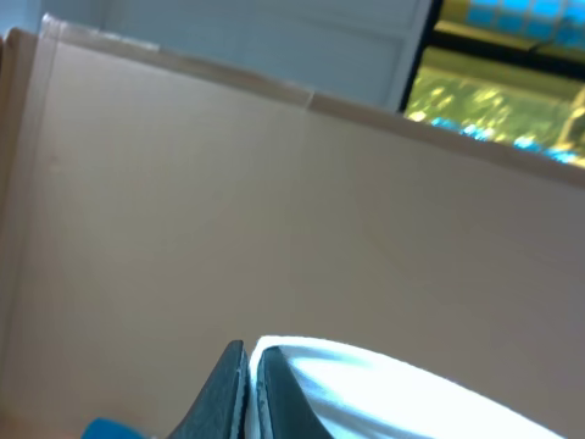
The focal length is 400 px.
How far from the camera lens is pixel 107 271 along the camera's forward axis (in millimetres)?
741

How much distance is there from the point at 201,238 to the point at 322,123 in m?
0.297

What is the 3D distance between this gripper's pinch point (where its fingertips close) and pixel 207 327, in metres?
0.678

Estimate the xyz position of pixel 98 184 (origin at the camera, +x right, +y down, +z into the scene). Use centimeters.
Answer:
(-37.5, -6.7, 73.0)

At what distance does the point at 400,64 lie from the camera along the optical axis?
7.901 feet

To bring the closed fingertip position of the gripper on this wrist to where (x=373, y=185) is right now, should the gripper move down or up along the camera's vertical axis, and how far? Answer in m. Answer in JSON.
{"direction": "up", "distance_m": 0.090}

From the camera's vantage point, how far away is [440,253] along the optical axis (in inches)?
26.82

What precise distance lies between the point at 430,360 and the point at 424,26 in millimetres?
2260

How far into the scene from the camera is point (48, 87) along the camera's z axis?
730 mm

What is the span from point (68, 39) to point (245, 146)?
1.341ft

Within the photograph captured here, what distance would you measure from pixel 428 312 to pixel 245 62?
7.139ft

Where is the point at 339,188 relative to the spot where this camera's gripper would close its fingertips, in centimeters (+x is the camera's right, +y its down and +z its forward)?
(8.8, -8.7, 59.2)

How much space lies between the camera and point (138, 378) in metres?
0.758

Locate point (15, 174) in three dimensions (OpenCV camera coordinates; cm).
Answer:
(-54.8, -8.8, 72.9)

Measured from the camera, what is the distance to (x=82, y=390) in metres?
0.774

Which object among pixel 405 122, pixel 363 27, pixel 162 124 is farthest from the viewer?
pixel 363 27

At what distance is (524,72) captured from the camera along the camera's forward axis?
2426 millimetres

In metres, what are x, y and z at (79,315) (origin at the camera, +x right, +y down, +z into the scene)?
(-0.428, 0.192, 0.755)

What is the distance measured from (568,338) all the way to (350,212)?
0.406 m

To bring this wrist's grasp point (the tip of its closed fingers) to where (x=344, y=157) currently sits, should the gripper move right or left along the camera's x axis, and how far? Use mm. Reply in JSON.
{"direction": "right", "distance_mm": 96}

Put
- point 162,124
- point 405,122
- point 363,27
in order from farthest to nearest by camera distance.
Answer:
point 363,27, point 162,124, point 405,122

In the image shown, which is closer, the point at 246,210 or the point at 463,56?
the point at 246,210

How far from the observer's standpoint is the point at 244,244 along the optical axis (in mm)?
712

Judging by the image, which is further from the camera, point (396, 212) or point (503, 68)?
point (503, 68)

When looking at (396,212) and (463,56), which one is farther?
(463,56)

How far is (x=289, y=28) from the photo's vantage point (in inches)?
95.70

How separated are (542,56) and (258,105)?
238.7 cm
